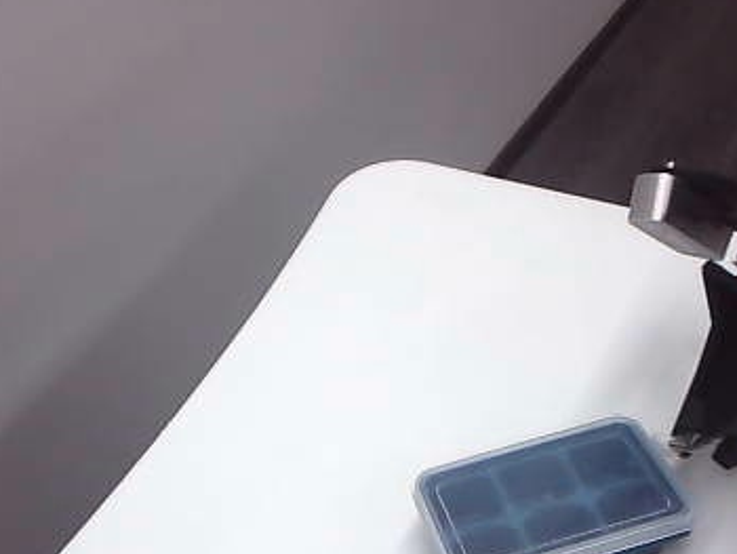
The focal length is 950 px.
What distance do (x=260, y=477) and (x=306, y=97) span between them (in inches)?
29.84

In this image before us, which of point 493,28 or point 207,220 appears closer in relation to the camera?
point 207,220

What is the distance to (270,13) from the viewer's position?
3.514ft

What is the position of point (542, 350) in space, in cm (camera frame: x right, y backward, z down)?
(9.9, -54.4, 4.2)

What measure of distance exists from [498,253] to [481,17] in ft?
3.336

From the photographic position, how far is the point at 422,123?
147.1 cm

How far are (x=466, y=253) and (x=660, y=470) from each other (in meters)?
0.219

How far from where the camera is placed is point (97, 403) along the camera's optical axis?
0.985 m

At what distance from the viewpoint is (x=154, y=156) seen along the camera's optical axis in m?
0.969

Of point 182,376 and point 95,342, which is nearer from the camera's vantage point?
point 95,342

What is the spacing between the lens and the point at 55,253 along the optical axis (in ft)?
2.899

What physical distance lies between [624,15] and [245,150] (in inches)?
52.99

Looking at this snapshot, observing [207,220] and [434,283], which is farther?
[207,220]

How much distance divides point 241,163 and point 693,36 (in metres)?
1.393

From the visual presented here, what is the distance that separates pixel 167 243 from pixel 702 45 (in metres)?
1.500

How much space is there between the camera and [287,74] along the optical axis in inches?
44.48

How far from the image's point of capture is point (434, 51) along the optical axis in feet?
4.726

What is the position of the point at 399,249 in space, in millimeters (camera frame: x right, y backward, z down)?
(20, -626, -18)

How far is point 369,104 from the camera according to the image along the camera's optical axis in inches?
51.68

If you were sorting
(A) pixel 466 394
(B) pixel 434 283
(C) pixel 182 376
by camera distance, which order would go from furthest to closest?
(C) pixel 182 376
(B) pixel 434 283
(A) pixel 466 394

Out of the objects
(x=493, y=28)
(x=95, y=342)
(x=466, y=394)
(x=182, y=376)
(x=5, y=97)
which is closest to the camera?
(x=466, y=394)

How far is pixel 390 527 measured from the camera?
46.2 centimetres

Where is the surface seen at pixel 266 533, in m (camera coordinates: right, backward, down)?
(-0.051, -0.466, 0.128)
